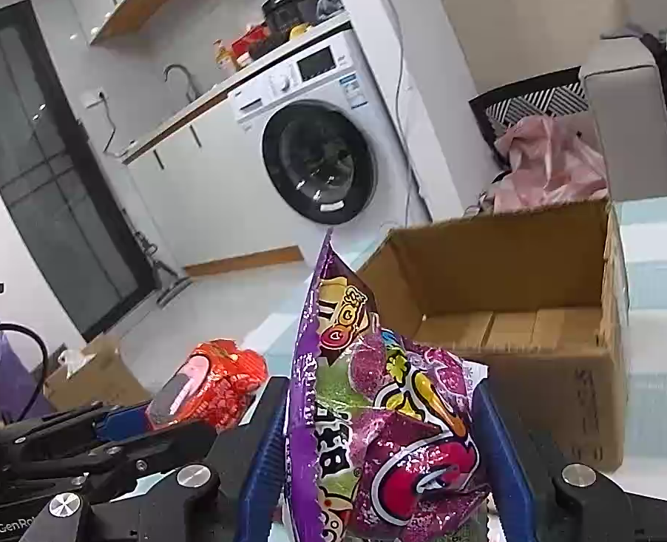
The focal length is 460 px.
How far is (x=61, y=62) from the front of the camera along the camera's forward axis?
230.0 centimetres

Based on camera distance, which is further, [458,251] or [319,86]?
[319,86]

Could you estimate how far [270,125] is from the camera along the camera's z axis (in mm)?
1721

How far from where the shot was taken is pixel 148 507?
68 mm

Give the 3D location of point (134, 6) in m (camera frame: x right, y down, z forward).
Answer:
(-1.265, -1.598, 2.234)

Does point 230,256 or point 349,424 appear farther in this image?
point 230,256

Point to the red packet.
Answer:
[216,381]

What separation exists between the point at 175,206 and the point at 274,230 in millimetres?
773

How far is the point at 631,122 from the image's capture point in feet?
3.14

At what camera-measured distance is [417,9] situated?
1.65 meters

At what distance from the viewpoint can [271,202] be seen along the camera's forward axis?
2129mm

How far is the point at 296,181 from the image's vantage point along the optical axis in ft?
6.04

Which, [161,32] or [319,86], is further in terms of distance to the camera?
[161,32]

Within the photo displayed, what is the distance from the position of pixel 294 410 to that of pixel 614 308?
19.3 cm

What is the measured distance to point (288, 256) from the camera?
2304 millimetres

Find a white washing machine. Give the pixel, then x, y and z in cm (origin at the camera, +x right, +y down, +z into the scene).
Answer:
[327, 137], at (-3.0, -51.4, 170.5)

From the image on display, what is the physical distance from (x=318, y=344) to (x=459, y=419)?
4.1 centimetres

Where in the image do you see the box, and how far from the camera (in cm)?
[512, 278], 37.8 cm

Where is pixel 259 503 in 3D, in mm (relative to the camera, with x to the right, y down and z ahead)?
(-15, 44, 79)

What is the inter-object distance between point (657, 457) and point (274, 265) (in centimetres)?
228.2
